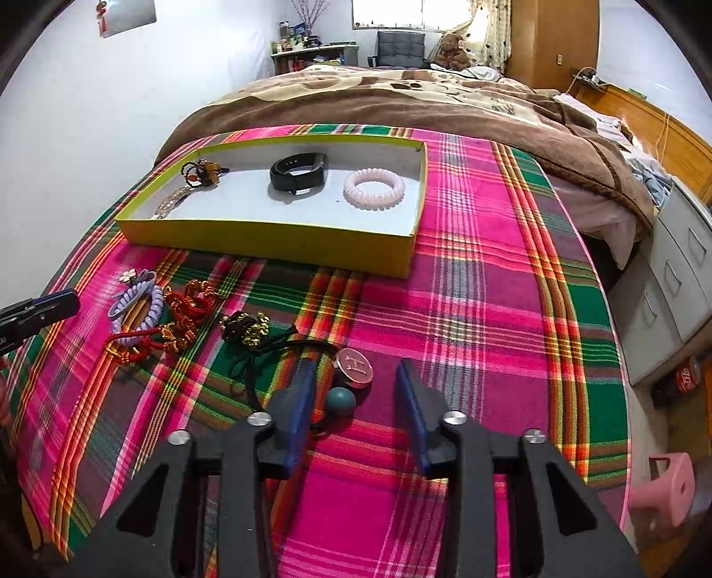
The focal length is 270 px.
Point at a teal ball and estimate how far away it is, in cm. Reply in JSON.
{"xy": [339, 398], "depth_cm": 11.1}
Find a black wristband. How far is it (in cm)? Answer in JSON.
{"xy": [283, 179], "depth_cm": 21.4}
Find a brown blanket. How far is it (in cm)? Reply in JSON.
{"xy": [503, 99], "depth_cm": 75.9}
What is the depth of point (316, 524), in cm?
8.5
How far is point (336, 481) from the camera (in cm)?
9.8
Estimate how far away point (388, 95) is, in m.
0.68
